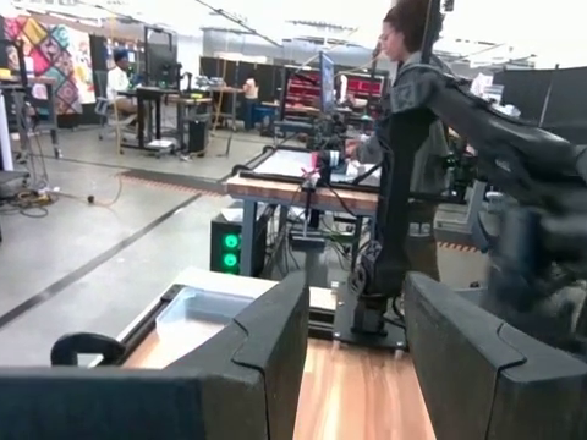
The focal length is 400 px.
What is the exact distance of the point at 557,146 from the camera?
0.35 meters

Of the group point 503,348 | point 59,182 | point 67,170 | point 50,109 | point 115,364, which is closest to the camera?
point 503,348

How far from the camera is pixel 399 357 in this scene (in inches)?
25.82

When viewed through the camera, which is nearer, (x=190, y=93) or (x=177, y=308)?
(x=177, y=308)

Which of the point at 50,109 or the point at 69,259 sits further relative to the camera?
the point at 50,109

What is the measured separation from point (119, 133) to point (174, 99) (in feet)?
3.33

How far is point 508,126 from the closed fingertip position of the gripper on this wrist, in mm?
370

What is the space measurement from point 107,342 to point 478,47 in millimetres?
5117

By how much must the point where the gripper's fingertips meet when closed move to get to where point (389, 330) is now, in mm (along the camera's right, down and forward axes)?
(153, 177, 583)

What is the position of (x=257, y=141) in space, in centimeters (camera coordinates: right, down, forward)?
(-52.0, -116.8, 594.4)

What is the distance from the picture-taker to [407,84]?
0.53 meters

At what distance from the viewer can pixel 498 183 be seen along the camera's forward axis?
1.259 feet

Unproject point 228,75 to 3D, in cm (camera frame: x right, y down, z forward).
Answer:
(-89.4, -201.0, 558.5)

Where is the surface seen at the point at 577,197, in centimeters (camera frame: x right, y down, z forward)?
(25.0, -2.0, 32.7)

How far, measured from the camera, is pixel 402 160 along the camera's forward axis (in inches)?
23.41

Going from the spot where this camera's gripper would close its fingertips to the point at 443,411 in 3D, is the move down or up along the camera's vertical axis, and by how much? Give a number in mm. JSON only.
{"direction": "down", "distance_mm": 20}

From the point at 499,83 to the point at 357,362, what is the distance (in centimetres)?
481.8

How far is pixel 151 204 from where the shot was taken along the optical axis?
406.5cm

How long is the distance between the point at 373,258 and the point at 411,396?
0.21 meters

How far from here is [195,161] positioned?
575.7 centimetres

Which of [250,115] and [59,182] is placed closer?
[59,182]

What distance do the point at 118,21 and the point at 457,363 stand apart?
6488 millimetres

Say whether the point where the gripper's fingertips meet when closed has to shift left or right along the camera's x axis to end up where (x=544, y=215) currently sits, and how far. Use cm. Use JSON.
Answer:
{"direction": "right", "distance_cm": 21.3}

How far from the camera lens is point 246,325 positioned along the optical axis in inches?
2.85

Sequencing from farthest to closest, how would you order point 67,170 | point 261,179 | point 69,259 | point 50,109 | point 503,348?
point 50,109
point 67,170
point 69,259
point 261,179
point 503,348

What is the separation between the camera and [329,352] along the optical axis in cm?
65.7

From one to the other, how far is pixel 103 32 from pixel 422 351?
6551mm
